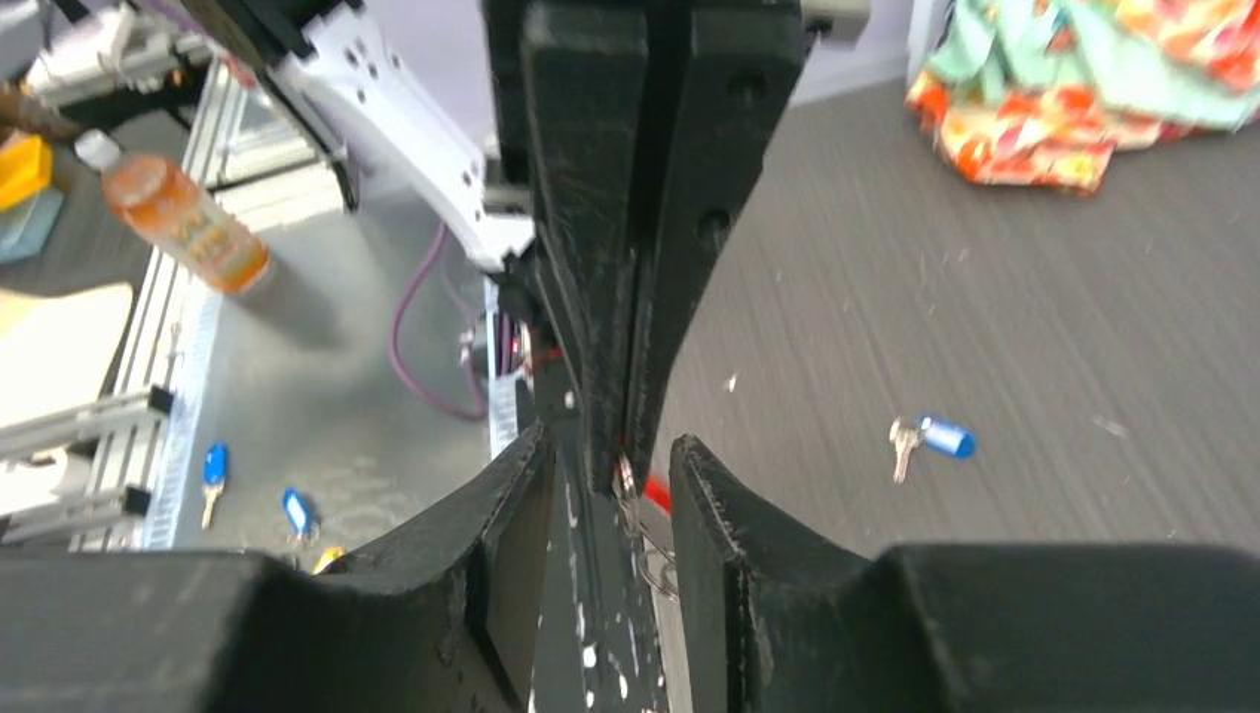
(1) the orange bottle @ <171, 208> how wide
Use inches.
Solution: 3.1 in.
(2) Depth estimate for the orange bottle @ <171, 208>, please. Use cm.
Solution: 65.0 cm.
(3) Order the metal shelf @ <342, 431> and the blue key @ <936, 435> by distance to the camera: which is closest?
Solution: The blue key.
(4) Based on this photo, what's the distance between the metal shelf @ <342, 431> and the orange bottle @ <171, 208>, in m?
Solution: 0.290 m.
